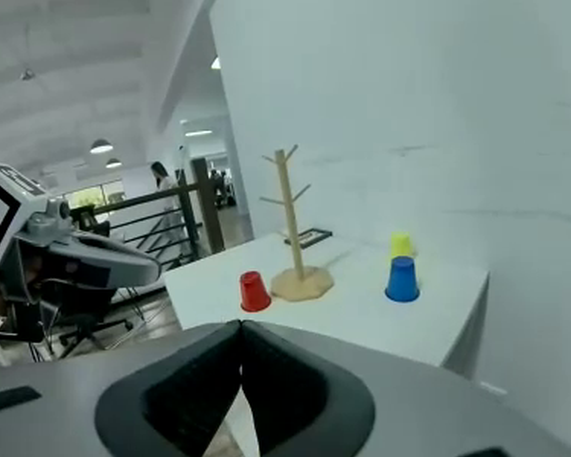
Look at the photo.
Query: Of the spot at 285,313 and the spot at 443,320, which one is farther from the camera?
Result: The spot at 285,313
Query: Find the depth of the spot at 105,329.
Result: 153.3 centimetres
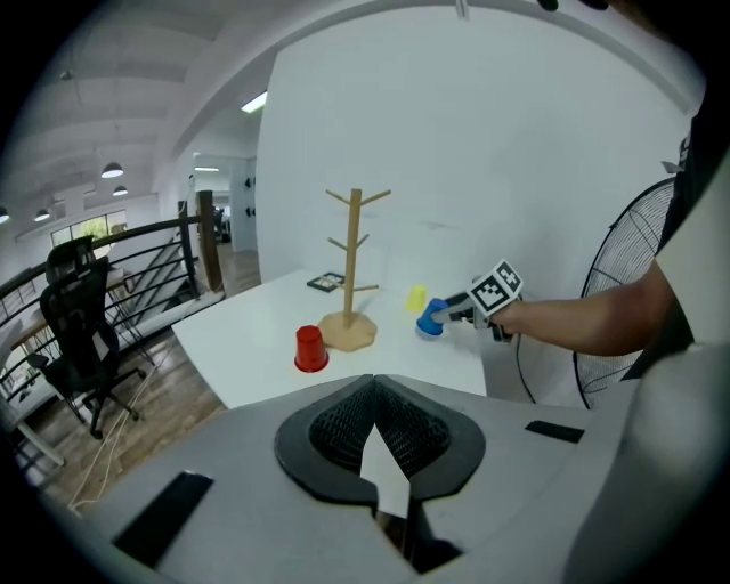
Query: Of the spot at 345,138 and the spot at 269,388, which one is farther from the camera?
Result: The spot at 345,138
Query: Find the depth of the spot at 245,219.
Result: 373.8 centimetres
